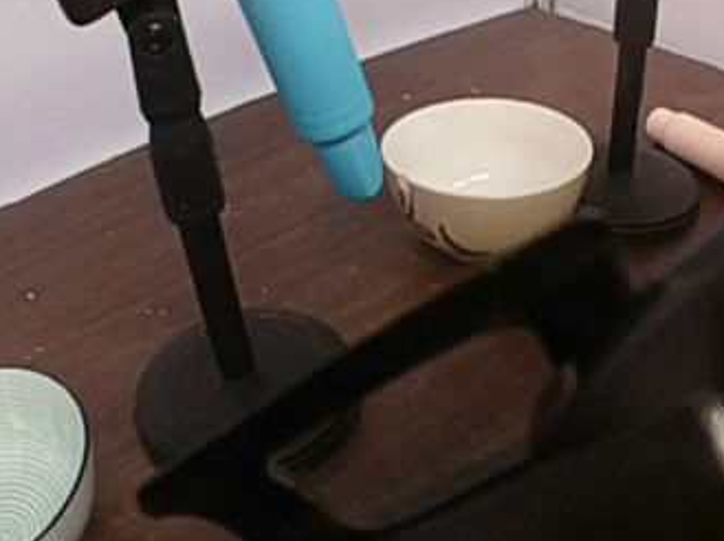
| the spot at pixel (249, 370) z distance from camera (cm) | 33 |
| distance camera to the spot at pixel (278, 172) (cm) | 53 |
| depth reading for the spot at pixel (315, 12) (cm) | 24 |
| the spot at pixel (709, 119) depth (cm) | 54 |
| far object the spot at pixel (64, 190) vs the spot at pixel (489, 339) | spot at pixel (64, 190) |
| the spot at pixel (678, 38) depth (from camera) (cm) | 73 |
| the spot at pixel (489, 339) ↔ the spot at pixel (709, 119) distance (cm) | 32 |
